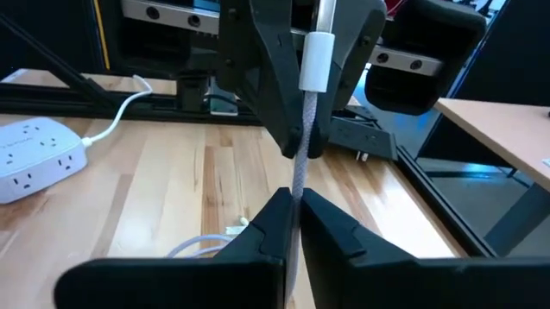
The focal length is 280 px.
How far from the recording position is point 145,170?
0.397m

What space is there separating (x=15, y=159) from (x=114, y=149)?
11.5 centimetres

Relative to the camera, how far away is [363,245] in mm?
64

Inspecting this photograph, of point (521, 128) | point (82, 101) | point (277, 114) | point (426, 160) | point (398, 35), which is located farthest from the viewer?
point (426, 160)

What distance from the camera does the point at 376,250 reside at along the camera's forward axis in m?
0.061

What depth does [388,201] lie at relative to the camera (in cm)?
42.6

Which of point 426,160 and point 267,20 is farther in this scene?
point 426,160

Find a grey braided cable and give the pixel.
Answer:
(300, 163)

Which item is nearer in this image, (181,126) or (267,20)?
(267,20)

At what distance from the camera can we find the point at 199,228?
1.086 feet

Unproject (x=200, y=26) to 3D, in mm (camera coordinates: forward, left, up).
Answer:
(141, 37, 65)

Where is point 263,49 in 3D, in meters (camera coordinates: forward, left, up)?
(0.108, 0.004, 0.041)

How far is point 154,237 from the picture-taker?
0.313 meters

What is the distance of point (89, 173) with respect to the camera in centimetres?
37.5

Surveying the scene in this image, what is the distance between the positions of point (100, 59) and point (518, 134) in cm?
165.2

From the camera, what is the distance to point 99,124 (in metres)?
0.466

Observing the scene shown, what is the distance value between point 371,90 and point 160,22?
0.127m

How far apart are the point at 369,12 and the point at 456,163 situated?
253.3 centimetres
